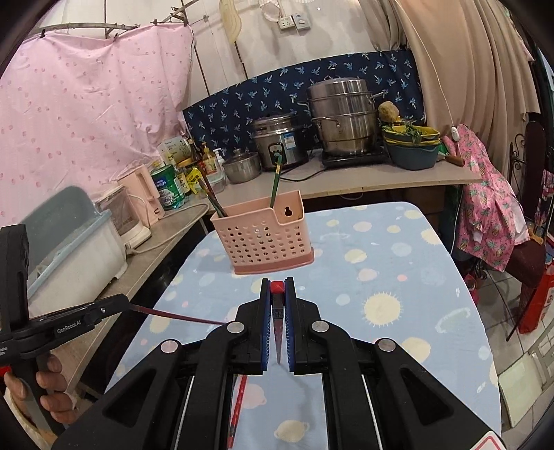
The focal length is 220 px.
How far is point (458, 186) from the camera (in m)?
0.635
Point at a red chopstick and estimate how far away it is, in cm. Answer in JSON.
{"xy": [243, 380], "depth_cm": 26.0}
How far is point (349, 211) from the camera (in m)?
0.592
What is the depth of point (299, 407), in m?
0.210
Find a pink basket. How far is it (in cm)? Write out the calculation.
Position in the image: (262, 239)
Edge pixels: (223, 245), (306, 226)
Span in pixels = √((306 - 223)² + (245 - 226)²) = 85 px
Actual span ≈ 18.1 cm
Depth = focal length × actual span / span in pixels = 220 × 18.1 / 85 = 46.8 cm
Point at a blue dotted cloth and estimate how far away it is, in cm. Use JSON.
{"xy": [381, 275], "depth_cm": 36.1}
